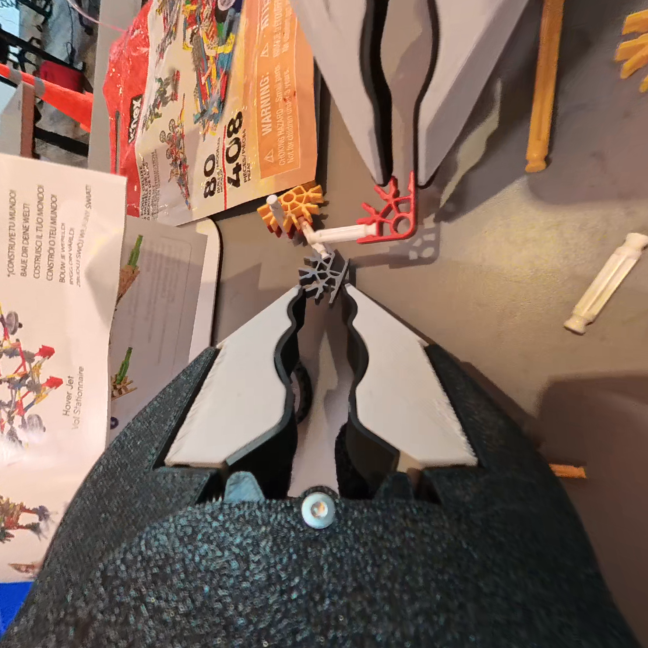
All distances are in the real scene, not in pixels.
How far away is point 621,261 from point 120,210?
15.3 cm

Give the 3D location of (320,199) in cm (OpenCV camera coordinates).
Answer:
(-0.2, -7.1, 16.4)

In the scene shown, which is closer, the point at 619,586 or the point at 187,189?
the point at 619,586

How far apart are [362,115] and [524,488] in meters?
0.108

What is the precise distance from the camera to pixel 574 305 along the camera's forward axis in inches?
4.02

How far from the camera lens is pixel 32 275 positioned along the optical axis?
0.091m

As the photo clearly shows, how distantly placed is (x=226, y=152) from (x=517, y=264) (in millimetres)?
201

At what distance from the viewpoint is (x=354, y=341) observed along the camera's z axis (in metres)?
0.105

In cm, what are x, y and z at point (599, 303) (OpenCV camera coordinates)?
(8.9, -0.7, 9.5)

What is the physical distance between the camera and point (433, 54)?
7.6 centimetres

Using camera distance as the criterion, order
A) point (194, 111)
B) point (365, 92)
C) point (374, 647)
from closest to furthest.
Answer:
point (374, 647)
point (365, 92)
point (194, 111)

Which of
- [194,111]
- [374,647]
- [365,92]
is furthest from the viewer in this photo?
[194,111]

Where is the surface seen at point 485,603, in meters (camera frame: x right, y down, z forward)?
(0.022, 0.039, 0.042)

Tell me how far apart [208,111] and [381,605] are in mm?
298

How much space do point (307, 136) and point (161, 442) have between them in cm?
16.9

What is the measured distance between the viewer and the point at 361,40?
79 mm

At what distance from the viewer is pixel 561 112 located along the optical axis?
0.340 ft

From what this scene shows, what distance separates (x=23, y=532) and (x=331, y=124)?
0.226 meters

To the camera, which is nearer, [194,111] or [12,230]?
[12,230]

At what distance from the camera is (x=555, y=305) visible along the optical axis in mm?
105

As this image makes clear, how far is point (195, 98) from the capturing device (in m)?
0.242

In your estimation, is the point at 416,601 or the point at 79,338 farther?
the point at 79,338

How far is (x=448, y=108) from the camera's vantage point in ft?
0.270
